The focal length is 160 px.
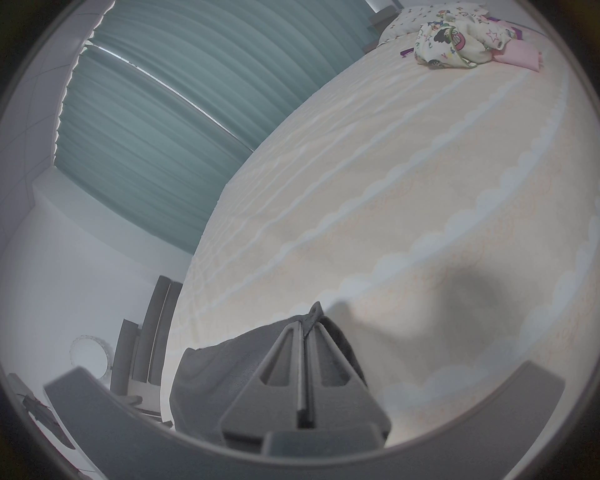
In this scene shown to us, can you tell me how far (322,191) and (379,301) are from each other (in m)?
0.14

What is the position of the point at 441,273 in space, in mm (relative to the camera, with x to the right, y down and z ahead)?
(83, 19, 75)

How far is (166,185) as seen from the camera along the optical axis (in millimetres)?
1336

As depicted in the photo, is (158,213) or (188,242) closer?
(158,213)

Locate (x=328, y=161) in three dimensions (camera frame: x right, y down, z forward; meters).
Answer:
(0.043, -0.117, 0.223)

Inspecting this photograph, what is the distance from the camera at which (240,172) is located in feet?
3.10

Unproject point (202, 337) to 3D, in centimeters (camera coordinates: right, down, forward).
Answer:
(-18.1, 17.8, 24.5)

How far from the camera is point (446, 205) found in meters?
0.09

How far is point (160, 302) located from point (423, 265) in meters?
2.18

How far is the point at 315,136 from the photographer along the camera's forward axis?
31.5 cm

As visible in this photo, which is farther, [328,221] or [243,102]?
[243,102]

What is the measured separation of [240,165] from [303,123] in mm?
1135

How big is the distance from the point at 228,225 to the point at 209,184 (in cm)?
134.3

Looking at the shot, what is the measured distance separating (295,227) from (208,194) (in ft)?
5.60

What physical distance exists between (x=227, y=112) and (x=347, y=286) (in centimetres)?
155.5

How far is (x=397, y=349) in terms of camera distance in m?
0.07

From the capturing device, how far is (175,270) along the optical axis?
1.72 m

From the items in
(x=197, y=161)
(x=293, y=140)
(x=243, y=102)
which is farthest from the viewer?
(x=197, y=161)

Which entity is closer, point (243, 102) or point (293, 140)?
point (293, 140)

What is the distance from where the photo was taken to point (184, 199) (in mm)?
1499

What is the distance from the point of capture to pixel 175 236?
177.9cm

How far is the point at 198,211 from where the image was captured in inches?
64.41

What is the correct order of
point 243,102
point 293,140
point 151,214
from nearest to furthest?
point 293,140
point 243,102
point 151,214
